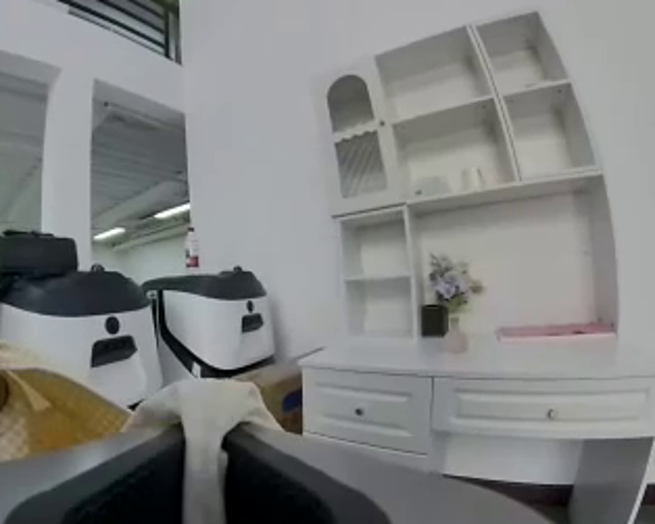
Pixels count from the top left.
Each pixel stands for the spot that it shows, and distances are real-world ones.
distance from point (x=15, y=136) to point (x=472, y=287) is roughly 3.41 m
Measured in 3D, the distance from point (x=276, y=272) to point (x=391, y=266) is 0.59 m.
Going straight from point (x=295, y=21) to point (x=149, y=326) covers 1.85 m.
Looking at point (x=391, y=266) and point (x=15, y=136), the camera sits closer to point (x=391, y=266).
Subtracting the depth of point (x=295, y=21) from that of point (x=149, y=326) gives -0.75 m.
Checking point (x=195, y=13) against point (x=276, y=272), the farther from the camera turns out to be point (x=195, y=13).
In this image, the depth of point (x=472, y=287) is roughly 1.31 m.
